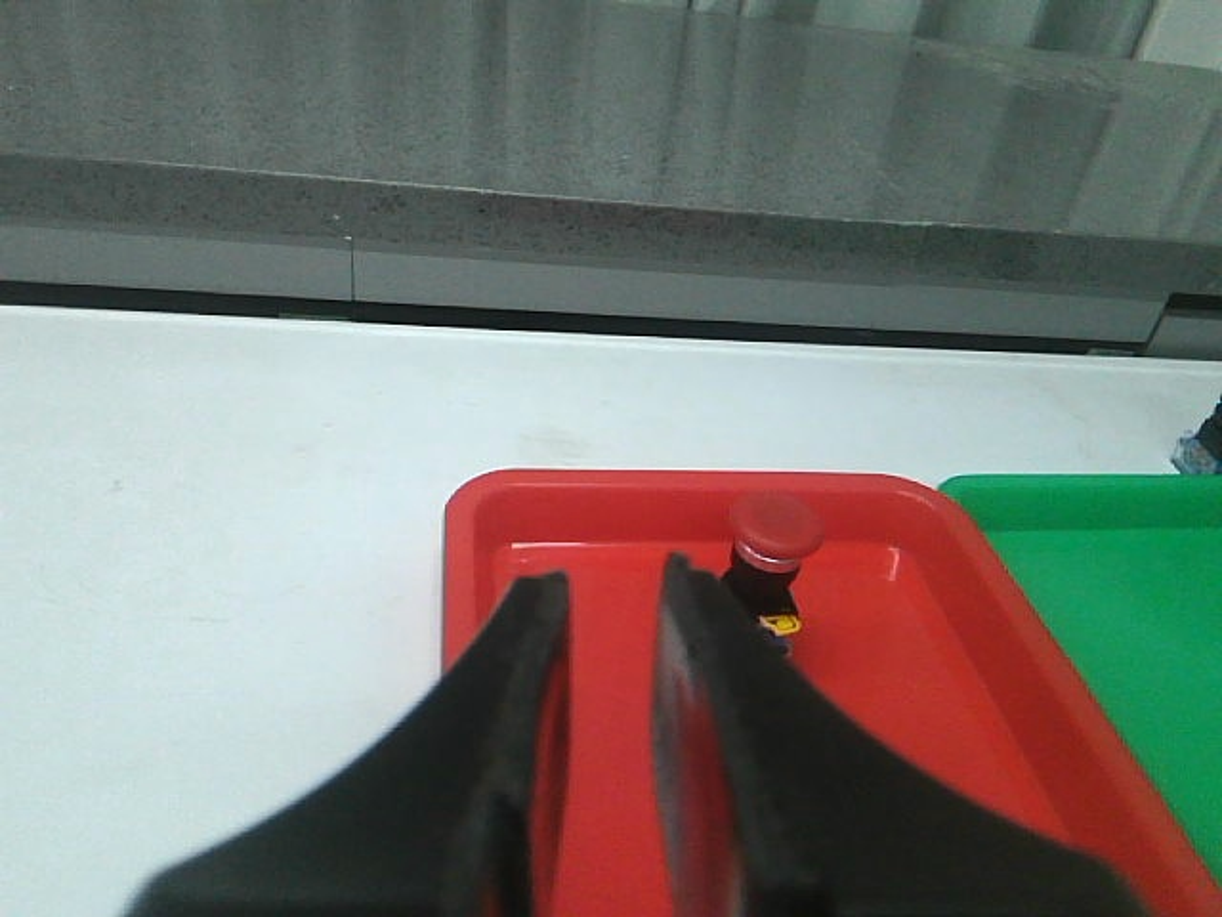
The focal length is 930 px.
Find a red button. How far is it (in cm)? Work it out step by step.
Pixel: (778, 530)
Edge pixels: (743, 497), (800, 558)
Apparent size = sqrt((800 - 743)**2 + (558 - 497)**2) = 83 px
Actual size ~ 3.6 cm
Depth = focal length * actual size / apparent size = 930 * 3.6 / 83 = 40.3 cm
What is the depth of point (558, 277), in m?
0.63
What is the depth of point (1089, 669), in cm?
44.7
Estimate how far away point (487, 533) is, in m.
0.45
